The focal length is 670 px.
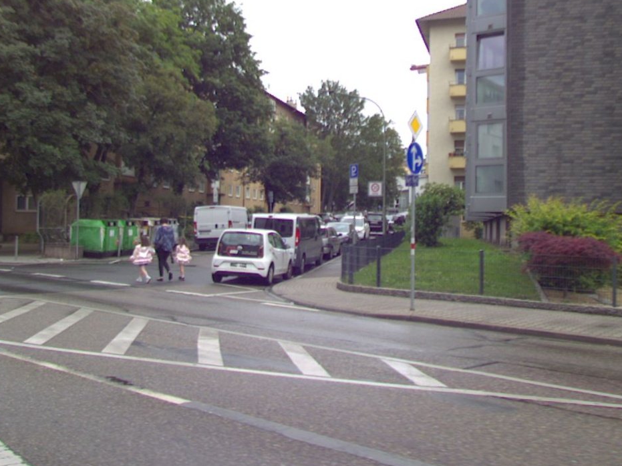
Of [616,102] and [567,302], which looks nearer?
[567,302]

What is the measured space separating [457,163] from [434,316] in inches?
1770

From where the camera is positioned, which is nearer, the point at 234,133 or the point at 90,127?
the point at 90,127

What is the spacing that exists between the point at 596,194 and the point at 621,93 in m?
2.62

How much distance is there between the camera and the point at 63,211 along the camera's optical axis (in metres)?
25.7

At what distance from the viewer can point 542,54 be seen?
57.6 ft

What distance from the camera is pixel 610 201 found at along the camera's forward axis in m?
17.3

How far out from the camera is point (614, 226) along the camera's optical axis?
47.3ft

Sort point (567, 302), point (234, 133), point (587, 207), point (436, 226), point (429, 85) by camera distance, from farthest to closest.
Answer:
point (429, 85), point (234, 133), point (436, 226), point (587, 207), point (567, 302)

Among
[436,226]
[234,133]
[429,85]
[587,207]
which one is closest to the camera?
[587,207]

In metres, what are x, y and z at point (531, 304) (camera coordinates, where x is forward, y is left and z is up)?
(12.87, -4.18, -1.30)

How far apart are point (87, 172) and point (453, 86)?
115ft

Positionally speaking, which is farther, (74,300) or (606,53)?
(606,53)

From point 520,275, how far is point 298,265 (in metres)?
8.27

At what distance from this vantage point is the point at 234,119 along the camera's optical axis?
5353 centimetres

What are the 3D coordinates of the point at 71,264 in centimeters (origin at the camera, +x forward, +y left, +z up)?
(2597, 939, -119)

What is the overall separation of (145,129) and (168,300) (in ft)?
72.3

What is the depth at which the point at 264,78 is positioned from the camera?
57.0 m

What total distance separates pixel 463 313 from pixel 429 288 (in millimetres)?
2401

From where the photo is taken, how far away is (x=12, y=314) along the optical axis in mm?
10821

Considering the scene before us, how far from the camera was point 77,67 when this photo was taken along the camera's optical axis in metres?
28.0

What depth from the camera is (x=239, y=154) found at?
53.5m

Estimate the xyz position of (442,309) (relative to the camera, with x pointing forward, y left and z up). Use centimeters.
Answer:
(1302, -253, -142)
